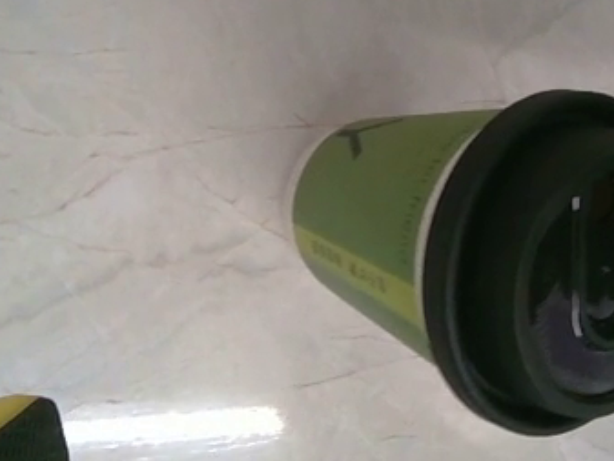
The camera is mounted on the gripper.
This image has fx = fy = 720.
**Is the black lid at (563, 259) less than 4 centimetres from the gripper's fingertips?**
no

